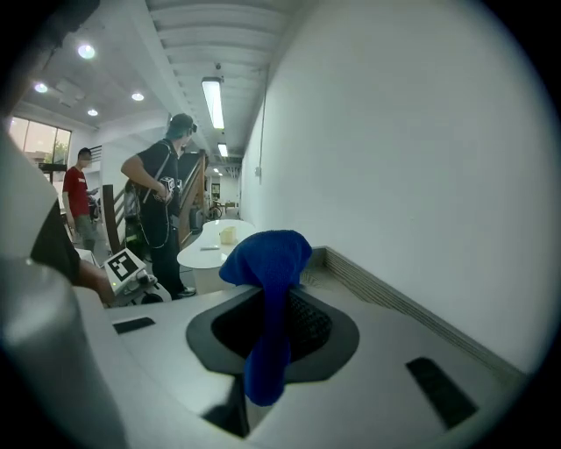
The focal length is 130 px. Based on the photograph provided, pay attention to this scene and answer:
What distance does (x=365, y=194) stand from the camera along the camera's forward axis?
8.73 inches

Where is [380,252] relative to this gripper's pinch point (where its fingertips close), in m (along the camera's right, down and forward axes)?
(0.182, 0.003, 0.083)

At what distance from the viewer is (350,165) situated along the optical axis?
0.252 meters

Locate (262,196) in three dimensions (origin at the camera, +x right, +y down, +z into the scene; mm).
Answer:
(-132, -191, 1095)

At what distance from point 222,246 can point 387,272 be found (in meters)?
0.951

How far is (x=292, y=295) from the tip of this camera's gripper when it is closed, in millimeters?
26

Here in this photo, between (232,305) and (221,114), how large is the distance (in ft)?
7.534

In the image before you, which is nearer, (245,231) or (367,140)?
(367,140)

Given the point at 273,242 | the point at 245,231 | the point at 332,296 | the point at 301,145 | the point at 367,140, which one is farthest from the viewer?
the point at 245,231

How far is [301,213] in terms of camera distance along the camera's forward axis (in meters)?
0.476

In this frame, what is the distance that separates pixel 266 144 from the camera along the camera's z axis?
100.0cm

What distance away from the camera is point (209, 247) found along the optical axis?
0.879 metres

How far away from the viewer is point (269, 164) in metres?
0.898

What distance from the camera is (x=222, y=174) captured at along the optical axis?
388.7cm

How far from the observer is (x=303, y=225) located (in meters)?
0.462

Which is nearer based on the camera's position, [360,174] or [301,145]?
[360,174]

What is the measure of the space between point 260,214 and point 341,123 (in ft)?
3.183

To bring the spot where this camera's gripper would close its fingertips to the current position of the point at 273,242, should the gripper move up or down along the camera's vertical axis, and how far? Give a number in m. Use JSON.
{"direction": "up", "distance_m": 0.035}

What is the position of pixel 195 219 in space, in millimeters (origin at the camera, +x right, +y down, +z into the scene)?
(-2036, 3, 2968)

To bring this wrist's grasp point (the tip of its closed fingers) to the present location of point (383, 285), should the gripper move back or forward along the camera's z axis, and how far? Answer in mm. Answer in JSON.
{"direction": "forward", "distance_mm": 60}

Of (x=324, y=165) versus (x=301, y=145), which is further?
(x=301, y=145)

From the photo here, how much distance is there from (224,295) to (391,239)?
0.237 m

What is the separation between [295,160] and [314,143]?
0.445ft

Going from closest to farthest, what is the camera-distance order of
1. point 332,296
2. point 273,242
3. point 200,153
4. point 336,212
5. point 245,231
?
1. point 332,296
2. point 273,242
3. point 336,212
4. point 245,231
5. point 200,153

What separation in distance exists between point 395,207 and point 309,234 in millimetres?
277

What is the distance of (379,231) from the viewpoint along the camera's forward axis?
0.193 metres

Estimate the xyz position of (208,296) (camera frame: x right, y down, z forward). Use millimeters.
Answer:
(-42, 47, 68)
